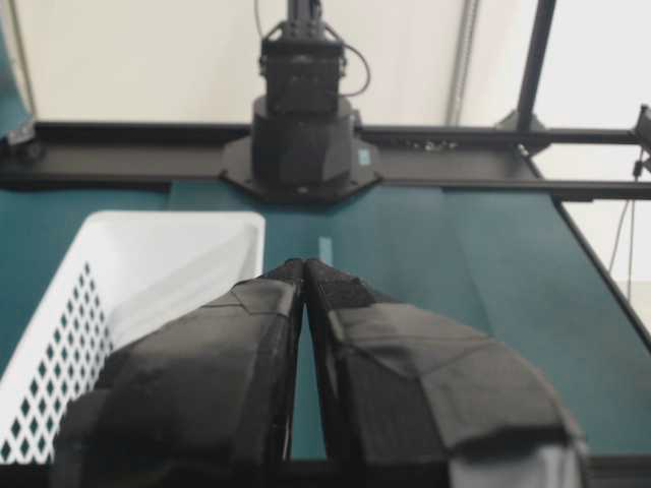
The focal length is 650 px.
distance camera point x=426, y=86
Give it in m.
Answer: 1.401 m
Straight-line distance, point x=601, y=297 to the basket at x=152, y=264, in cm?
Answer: 42.9 cm
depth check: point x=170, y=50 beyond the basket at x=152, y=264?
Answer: yes
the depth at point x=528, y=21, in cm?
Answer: 132.9 cm
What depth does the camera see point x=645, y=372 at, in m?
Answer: 0.543 m
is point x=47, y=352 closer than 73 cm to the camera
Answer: yes
